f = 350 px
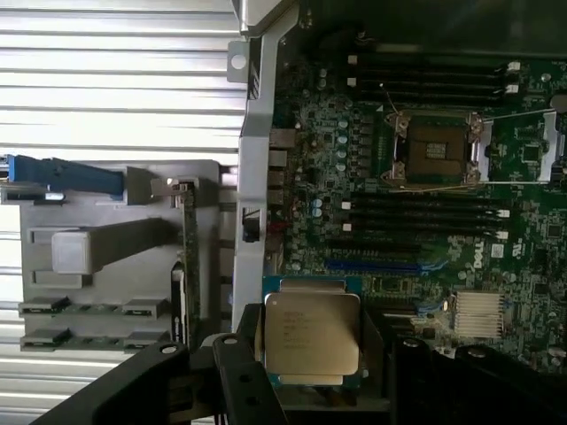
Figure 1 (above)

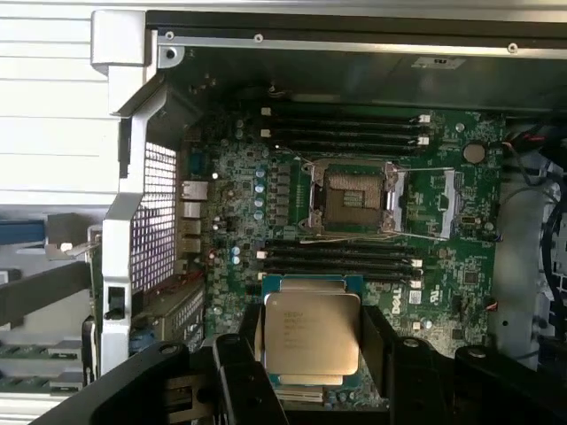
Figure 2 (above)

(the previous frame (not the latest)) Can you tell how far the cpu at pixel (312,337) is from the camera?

5.4 inches

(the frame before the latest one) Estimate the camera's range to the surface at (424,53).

13.1 inches

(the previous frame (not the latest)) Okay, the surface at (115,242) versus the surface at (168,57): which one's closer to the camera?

The surface at (115,242)

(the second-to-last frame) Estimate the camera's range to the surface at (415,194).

13.5 inches

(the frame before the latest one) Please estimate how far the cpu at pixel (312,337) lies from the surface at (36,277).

14.2 inches

